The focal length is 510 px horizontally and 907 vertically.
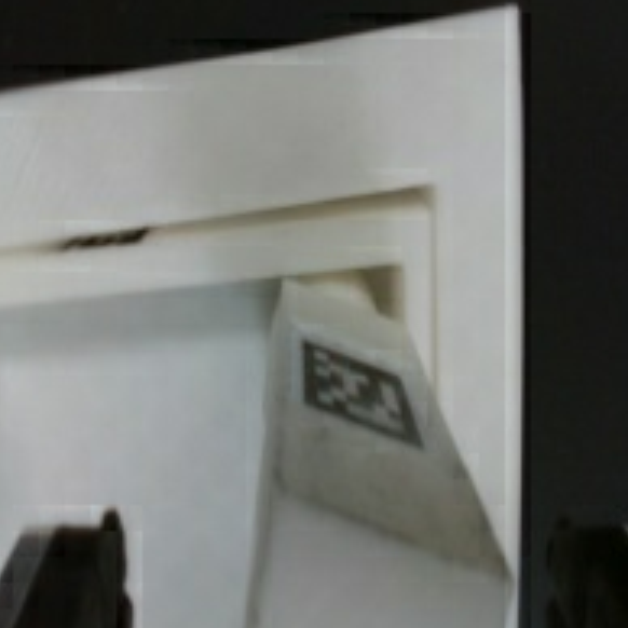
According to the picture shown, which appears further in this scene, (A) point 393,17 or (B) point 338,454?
(A) point 393,17

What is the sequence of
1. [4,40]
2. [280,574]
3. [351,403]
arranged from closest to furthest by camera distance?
[280,574] < [351,403] < [4,40]

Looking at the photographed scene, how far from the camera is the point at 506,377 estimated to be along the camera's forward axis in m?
0.12

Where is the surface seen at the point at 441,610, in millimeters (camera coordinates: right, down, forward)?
(17, 22, 68)

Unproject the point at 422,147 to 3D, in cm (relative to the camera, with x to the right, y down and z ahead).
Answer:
(2.4, -2.1, 11.5)

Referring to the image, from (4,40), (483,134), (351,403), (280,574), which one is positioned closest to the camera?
(280,574)

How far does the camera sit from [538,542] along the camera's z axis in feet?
0.54

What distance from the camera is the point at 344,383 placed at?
0.10 meters

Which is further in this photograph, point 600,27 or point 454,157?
point 600,27

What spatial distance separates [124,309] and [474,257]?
0.10 metres

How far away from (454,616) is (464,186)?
0.06 metres

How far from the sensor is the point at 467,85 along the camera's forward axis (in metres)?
0.11

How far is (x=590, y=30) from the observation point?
14.0 centimetres

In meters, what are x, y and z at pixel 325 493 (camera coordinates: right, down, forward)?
(0.002, 0.014, 0.069)

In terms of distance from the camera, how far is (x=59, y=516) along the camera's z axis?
157 millimetres

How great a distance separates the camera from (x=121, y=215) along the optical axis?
0.12m

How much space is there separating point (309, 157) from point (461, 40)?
0.04 m

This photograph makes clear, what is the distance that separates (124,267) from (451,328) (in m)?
0.08

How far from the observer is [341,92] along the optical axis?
0.369ft

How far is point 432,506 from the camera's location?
0.07 m

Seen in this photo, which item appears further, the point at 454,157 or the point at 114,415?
the point at 114,415
